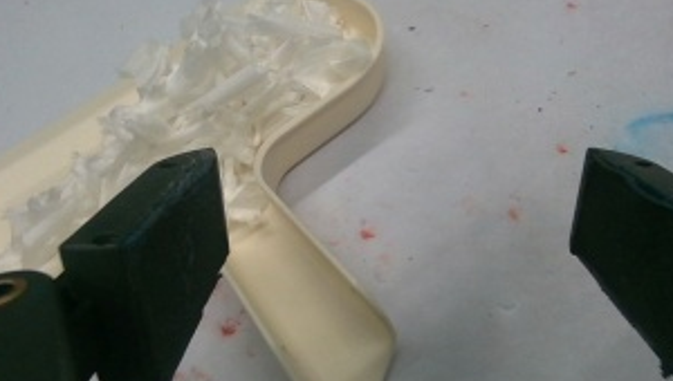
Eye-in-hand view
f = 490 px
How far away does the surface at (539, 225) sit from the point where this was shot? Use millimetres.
Estimated at 142 millimetres.
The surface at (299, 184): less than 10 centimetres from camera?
No.
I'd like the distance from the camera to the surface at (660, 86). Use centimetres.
It's 15.8 centimetres away.
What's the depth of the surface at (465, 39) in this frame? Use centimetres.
I'd say 19.4 centimetres.
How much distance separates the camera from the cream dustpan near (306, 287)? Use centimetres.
Roughly 14.9 centimetres.
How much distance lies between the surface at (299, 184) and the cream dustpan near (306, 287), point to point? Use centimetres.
Somewhere around 4.0 centimetres.
